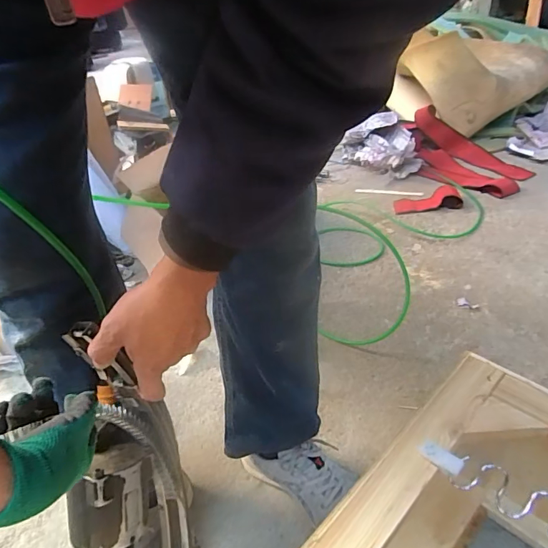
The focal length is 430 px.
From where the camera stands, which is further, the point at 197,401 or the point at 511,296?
the point at 511,296

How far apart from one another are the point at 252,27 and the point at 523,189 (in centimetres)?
156.7

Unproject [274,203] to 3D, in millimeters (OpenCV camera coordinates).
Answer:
(0, -56, 341)

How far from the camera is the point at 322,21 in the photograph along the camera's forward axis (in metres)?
0.252

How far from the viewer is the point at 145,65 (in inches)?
93.96

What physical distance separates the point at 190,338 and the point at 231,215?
6.18 inches

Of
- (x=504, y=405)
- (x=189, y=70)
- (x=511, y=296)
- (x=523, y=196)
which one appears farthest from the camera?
(x=523, y=196)

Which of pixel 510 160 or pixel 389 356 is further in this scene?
pixel 510 160

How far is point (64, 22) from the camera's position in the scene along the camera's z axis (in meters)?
0.163

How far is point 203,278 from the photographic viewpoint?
38.4cm

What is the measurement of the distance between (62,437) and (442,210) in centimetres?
135.7

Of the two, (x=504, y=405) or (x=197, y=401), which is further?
(x=197, y=401)

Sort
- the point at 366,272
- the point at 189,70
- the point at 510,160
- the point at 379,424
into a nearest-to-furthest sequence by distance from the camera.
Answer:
the point at 189,70
the point at 379,424
the point at 366,272
the point at 510,160

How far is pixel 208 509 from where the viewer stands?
71.0 cm

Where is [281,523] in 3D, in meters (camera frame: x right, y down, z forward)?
(0.011, 0.396, 0.679)

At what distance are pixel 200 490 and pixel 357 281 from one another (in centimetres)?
67.4

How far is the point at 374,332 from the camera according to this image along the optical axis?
101.8cm

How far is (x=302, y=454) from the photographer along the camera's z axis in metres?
0.657

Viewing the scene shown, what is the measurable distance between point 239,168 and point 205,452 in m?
0.637

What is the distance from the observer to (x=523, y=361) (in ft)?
2.932

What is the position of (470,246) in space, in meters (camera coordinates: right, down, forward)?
(0.586, -0.081, 1.274)

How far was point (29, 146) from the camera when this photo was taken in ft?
1.294

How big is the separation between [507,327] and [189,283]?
86.3cm
